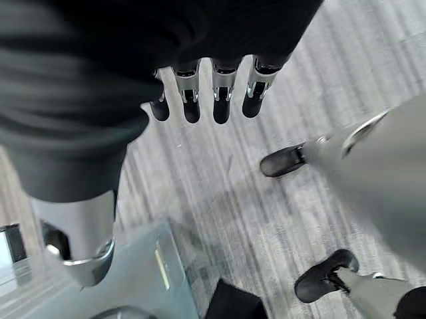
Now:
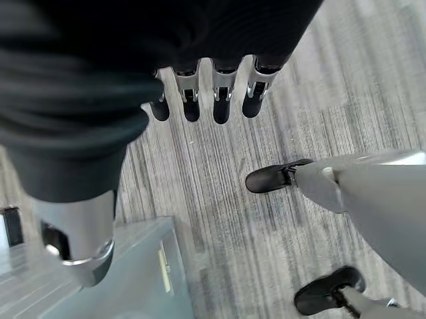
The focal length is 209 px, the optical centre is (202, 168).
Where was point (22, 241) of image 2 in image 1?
[25, 256]
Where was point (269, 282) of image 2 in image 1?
[268, 273]
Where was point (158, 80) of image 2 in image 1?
on the gripper
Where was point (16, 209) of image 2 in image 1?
[17, 225]
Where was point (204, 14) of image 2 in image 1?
on the gripper
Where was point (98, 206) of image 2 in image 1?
on the gripper
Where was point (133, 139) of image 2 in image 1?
on the gripper
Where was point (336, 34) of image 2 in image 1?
hidden
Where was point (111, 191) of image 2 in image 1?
on the gripper
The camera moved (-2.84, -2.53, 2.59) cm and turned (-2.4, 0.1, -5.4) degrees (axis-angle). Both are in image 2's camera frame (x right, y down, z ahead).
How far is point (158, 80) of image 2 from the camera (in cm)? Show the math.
Match in image 1: it moves with the camera, so can't triangulate
Depth by eye ≈ 6.7 cm
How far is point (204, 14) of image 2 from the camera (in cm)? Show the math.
Match in image 1: it moves with the camera, so can't triangulate
Depth by eye ≈ 5.6 cm
